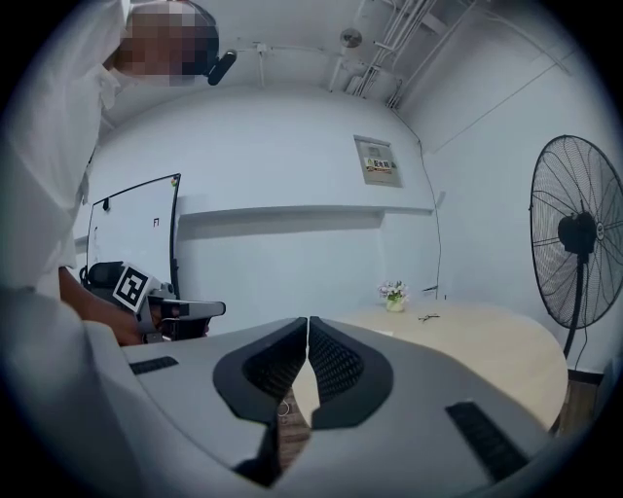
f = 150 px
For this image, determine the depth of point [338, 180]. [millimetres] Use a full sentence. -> Along the camera's viewing axis, point [338, 180] is 1101 millimetres out.
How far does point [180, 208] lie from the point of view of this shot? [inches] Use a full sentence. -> The camera is separated from point [180, 208] by 32.9 inches.
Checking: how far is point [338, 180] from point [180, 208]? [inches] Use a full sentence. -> The distance from point [338, 180] to point [180, 208] is 47.8 inches.
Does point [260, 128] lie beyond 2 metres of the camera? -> no
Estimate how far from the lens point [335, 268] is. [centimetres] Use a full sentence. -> From the viewpoint of this photo, point [335, 268] is 115.1 centimetres away.
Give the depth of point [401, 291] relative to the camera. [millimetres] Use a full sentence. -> In camera coordinates, point [401, 291] has a depth of 708 millimetres.
